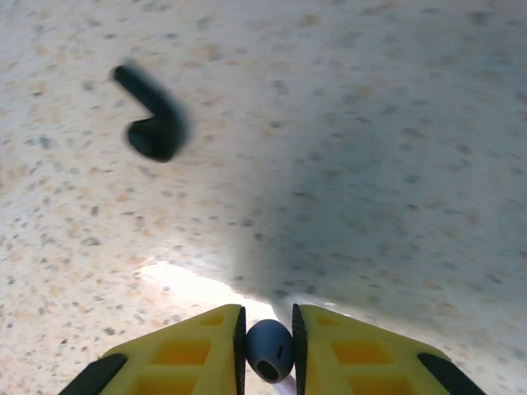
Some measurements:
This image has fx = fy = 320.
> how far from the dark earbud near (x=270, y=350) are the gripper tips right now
0.010 metres.
